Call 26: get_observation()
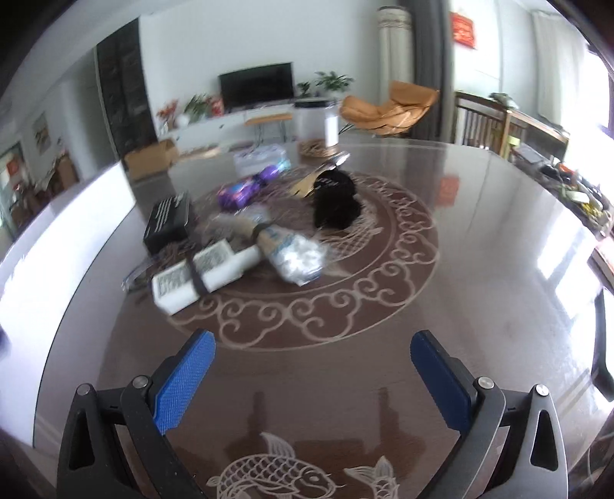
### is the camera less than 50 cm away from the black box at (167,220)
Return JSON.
{"value": true}

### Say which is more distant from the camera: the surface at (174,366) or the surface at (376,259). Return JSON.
{"value": "surface at (376,259)"}

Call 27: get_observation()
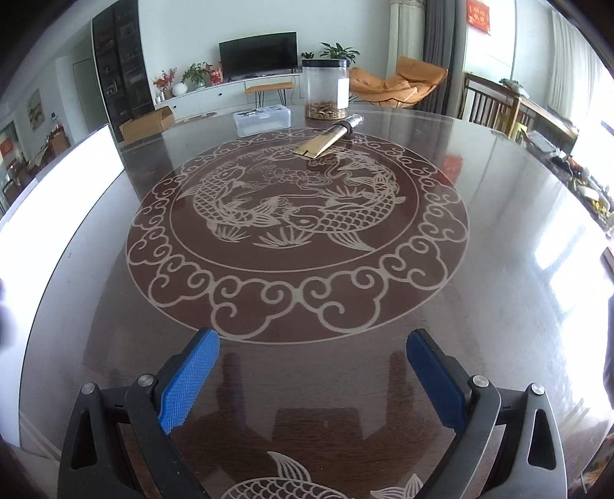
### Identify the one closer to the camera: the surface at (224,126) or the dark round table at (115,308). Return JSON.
{"value": "dark round table at (115,308)"}

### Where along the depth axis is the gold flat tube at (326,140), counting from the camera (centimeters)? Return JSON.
{"value_cm": 26.9}

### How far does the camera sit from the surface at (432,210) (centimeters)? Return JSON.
{"value_cm": 19.4}

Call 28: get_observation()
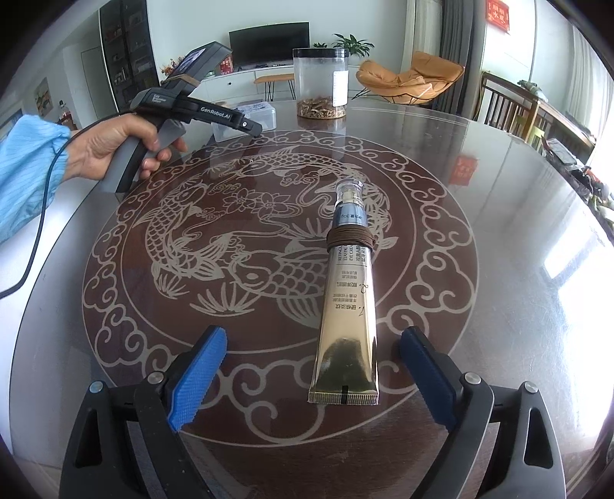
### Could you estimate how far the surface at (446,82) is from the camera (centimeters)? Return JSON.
{"value_cm": 127.6}

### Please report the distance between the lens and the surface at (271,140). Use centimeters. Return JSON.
{"value_cm": 26.5}

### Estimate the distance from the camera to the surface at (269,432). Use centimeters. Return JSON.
{"value_cm": 8.9}

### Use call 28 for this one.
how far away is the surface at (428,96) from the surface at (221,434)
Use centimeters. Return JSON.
{"value_cm": 206.6}

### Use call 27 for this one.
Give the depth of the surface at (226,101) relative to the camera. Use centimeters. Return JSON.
{"value_cm": 213.2}

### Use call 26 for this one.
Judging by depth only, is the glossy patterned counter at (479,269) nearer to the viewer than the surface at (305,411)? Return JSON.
{"value": false}

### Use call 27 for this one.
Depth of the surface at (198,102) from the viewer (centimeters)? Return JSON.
{"value_cm": 208.6}

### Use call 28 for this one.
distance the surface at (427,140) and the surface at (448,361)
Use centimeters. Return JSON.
{"value_cm": 30.8}

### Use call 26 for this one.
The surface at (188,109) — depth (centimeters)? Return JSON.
{"value_cm": 223.0}

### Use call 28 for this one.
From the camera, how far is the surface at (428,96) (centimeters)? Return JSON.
{"value_cm": 131.8}

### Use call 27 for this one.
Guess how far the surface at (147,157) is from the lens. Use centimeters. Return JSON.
{"value_cm": 32.8}

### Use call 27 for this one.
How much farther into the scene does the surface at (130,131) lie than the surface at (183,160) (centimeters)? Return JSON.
{"value_cm": 156.4}

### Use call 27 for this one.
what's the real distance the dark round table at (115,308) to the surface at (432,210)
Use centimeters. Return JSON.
{"value_cm": 28.3}

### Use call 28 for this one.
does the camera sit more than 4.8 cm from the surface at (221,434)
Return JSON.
{"value": true}

